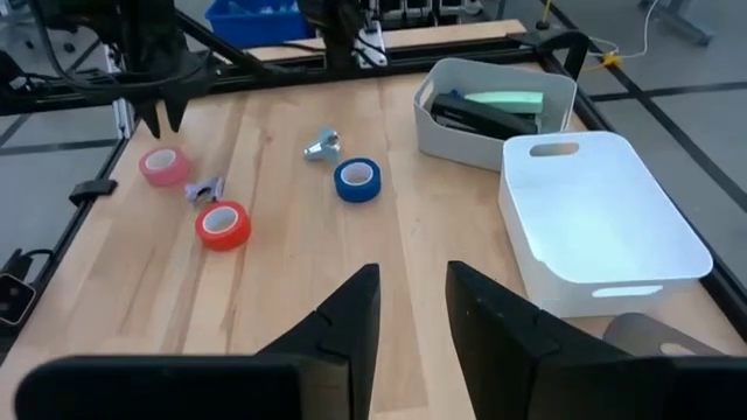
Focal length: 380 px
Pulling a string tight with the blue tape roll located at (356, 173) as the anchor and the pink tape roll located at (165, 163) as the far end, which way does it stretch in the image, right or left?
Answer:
left
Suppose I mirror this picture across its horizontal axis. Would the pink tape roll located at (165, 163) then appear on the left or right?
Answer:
left
